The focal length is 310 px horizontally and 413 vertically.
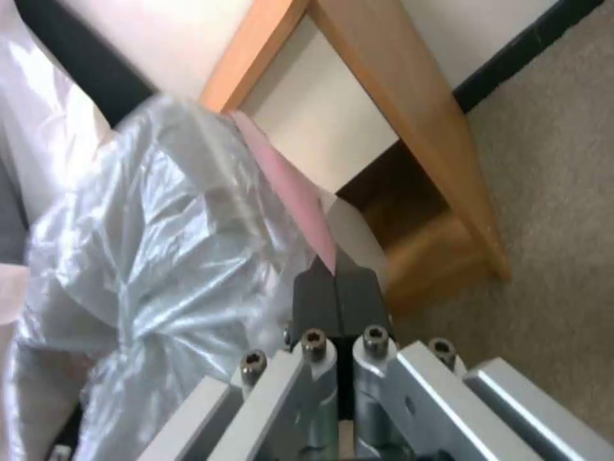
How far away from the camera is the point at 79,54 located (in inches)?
24.27

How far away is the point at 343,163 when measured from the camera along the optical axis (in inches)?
14.89

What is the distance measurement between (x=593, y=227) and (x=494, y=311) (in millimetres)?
151

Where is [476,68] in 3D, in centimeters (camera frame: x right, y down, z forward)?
(33.8, -24.4, 61.2)

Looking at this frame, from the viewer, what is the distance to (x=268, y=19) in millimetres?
317

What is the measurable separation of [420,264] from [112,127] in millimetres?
639

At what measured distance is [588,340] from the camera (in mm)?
379

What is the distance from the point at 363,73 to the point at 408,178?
13.52 inches

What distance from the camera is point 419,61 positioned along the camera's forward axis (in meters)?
0.499

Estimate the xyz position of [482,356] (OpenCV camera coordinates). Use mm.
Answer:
(263, 140, 461)

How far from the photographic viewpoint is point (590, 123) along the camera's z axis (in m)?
0.468

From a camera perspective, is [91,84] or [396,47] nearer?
[396,47]

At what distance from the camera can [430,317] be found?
1.795 ft

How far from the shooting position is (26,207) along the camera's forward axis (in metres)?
0.574

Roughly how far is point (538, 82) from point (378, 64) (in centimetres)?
41.5

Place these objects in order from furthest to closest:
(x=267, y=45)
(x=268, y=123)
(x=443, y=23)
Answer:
(x=443, y=23) > (x=268, y=123) > (x=267, y=45)

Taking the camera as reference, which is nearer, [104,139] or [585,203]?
[585,203]

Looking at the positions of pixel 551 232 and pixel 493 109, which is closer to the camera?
pixel 551 232

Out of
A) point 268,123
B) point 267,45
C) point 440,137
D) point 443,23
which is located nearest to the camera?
point 267,45

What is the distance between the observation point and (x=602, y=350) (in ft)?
1.204

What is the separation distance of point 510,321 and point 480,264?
7.3cm

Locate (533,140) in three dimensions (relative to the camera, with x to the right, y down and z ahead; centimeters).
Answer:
(38.7, -11.7, 52.4)

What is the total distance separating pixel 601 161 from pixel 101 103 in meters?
0.869
